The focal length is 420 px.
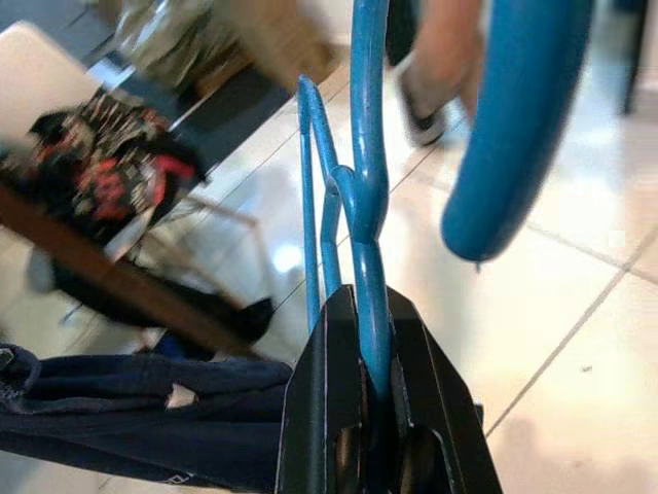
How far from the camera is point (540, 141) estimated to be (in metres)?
0.064

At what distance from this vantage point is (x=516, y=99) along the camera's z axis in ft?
0.210

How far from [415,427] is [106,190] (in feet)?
2.861

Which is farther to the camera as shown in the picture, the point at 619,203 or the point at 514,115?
the point at 619,203

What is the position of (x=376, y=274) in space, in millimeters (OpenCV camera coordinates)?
(9, 7, 79)

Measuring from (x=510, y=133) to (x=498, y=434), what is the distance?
782 millimetres

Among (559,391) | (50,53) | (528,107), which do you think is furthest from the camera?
(50,53)

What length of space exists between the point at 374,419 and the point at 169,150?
36.85 inches

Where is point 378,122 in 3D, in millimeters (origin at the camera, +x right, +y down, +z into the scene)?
(10, -22, 82)

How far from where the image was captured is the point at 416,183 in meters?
1.044

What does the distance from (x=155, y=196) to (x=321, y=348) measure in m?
0.858

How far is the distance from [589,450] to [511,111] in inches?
31.33

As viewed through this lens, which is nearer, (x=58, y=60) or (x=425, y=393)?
(x=425, y=393)

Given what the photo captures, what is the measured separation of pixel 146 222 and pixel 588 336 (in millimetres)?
864

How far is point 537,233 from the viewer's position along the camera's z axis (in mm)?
858

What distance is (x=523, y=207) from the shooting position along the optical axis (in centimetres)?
6.8

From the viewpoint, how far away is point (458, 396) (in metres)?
0.069

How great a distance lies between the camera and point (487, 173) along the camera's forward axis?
65 mm

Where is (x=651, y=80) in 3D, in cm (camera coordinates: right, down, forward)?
(67.0, -32.1, 85.8)

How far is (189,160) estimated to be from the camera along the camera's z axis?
95.4 centimetres

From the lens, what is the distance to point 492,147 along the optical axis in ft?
0.213

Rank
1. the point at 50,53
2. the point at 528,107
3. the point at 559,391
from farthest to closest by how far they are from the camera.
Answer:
the point at 50,53 > the point at 559,391 > the point at 528,107
